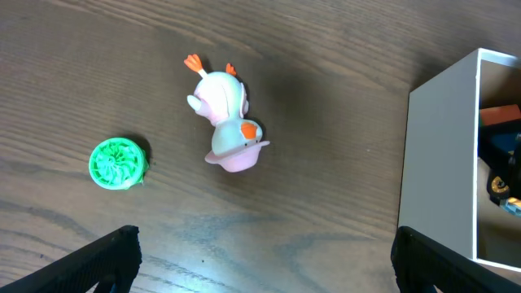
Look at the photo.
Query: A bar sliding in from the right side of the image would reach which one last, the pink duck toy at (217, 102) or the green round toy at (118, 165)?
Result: the green round toy
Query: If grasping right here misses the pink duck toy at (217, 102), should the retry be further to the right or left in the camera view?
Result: left
